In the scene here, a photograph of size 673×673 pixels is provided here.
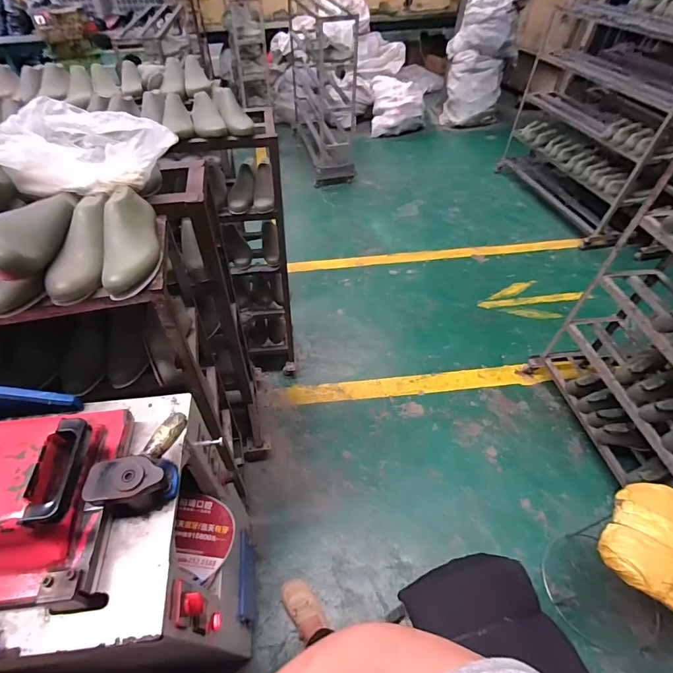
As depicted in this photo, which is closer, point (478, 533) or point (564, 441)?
point (478, 533)

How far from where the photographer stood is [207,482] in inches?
32.14

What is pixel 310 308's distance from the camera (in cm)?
213.0

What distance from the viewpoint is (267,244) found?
55.81 inches

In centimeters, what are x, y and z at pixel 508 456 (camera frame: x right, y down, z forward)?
(72.6, 51.7, 162.1)

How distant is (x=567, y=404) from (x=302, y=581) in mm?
1367

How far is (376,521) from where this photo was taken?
1.345 metres

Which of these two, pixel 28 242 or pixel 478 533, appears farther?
pixel 478 533

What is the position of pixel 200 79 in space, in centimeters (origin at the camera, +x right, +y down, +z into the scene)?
(-50.6, -94.1, 140.7)

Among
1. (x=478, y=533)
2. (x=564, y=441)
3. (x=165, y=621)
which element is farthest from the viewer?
(x=564, y=441)

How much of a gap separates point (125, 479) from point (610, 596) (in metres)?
1.588

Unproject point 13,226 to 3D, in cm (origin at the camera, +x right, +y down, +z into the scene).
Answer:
(-50.2, -16.9, 55.8)

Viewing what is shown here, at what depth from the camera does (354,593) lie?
3.970 feet

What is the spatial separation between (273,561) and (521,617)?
80.3cm

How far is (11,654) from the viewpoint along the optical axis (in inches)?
17.27

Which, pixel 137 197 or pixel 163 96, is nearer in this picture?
pixel 137 197

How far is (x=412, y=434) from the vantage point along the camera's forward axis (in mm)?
1592

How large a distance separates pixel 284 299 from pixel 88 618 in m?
1.177

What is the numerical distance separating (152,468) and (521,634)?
0.793 meters

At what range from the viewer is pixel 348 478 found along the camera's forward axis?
1.464 meters

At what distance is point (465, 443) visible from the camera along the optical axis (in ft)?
5.232

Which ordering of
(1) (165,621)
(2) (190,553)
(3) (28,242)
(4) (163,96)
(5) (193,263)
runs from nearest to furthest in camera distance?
(1) (165,621)
(3) (28,242)
(2) (190,553)
(5) (193,263)
(4) (163,96)

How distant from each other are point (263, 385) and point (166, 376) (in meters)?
1.020
